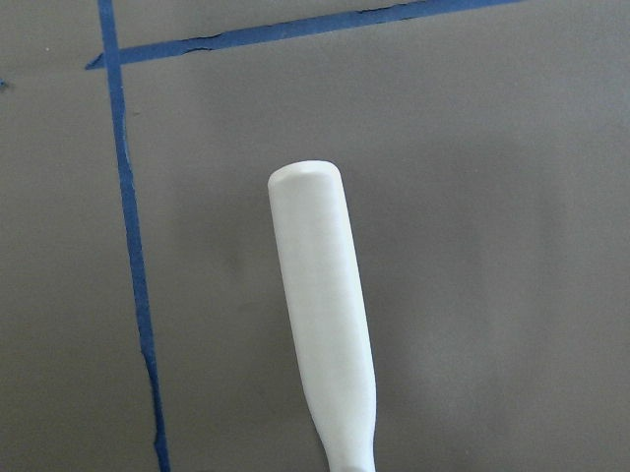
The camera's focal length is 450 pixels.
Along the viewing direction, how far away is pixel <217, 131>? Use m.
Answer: That's 0.296 meters.
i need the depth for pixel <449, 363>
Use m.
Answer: Pixel <449, 363> sits about 0.288 meters away.
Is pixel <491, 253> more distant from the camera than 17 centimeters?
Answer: yes
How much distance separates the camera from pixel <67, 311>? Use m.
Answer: 0.311 meters or so.
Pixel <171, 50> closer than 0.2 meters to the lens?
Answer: no
